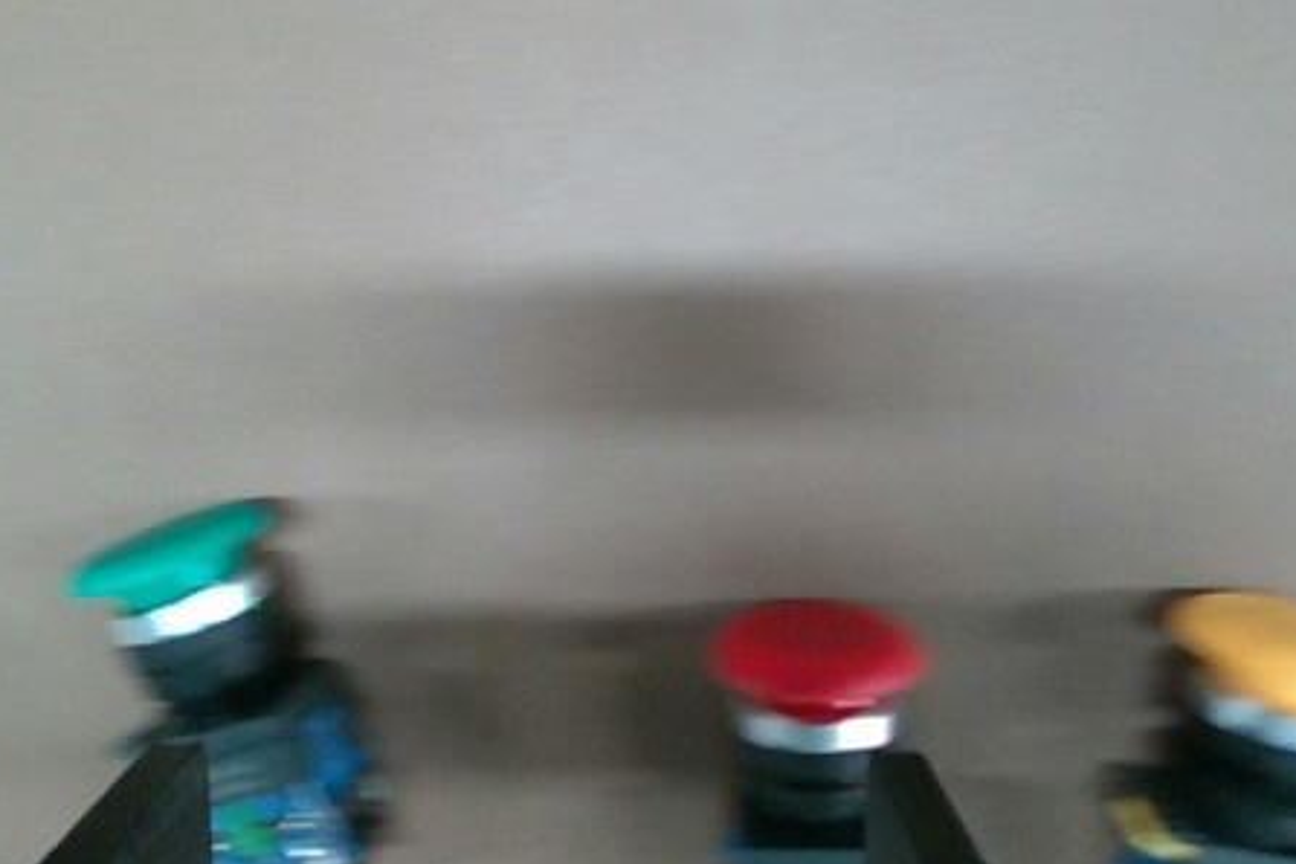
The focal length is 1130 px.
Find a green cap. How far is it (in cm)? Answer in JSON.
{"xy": [192, 552], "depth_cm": 21.8}
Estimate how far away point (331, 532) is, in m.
0.240
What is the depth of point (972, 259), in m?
0.222
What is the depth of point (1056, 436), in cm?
22.5
